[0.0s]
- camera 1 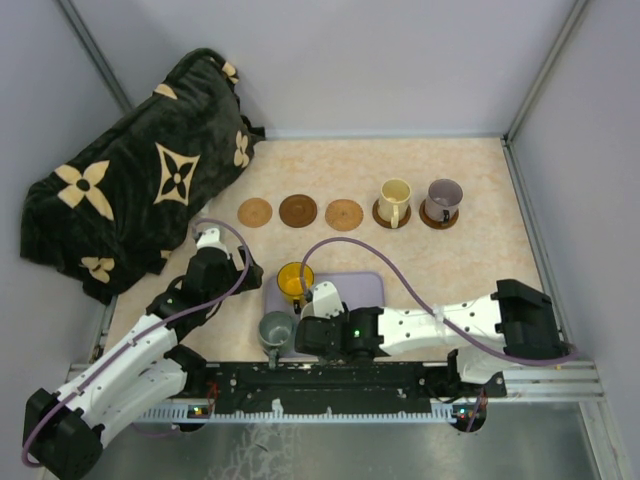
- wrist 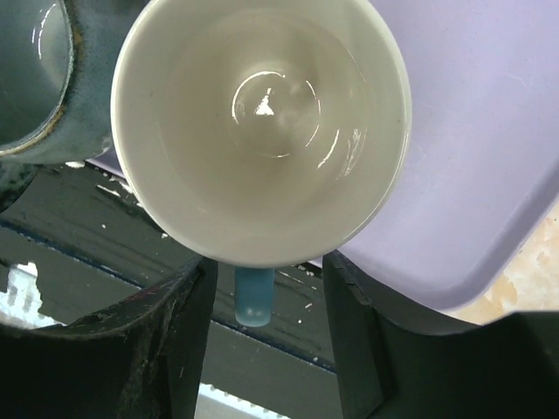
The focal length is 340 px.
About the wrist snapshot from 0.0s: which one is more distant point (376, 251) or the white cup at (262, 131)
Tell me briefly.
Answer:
Point (376, 251).
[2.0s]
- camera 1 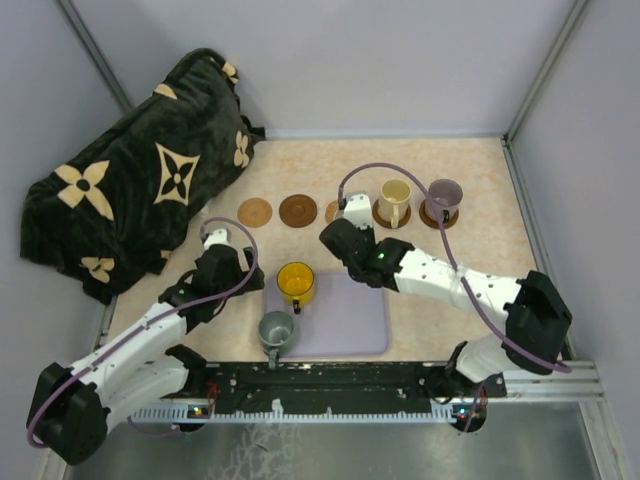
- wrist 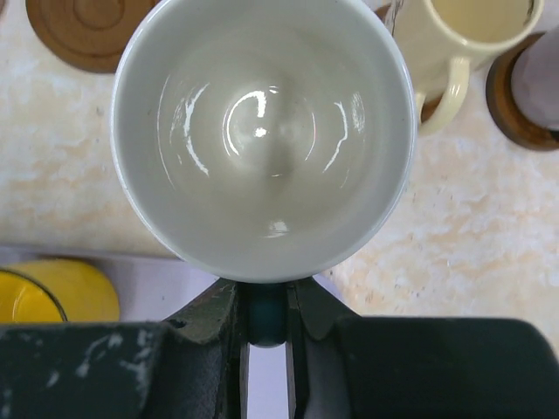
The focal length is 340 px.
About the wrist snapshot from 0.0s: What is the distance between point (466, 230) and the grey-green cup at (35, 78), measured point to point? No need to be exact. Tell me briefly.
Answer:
Looks like 25 centimetres.
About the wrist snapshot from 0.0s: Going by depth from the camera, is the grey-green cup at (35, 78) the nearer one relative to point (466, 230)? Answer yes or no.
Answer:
Yes
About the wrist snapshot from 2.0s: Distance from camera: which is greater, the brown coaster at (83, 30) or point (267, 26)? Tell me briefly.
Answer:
I think the brown coaster at (83, 30).
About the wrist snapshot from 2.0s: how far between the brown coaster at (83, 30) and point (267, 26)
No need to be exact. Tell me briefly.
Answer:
About 25 centimetres, straight-line.
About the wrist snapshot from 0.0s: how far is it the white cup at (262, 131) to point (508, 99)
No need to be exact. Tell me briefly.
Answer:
Somewhere around 14 centimetres.
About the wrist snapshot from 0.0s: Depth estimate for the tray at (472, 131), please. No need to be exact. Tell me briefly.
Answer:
19 centimetres, roughly.
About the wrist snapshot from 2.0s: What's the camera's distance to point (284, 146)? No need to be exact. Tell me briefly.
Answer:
I'd estimate 13 centimetres.
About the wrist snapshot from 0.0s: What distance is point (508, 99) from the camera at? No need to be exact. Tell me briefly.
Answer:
I'd say 18 centimetres.
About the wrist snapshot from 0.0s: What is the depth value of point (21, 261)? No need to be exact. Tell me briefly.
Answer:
Roughly 22 centimetres from the viewpoint.
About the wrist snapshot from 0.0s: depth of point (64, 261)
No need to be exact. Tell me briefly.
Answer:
Looks like 22 centimetres.
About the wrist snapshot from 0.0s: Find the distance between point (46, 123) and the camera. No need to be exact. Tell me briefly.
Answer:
Depth: 11 centimetres.
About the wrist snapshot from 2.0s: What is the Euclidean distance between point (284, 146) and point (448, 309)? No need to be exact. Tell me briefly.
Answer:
Looks like 25 centimetres.
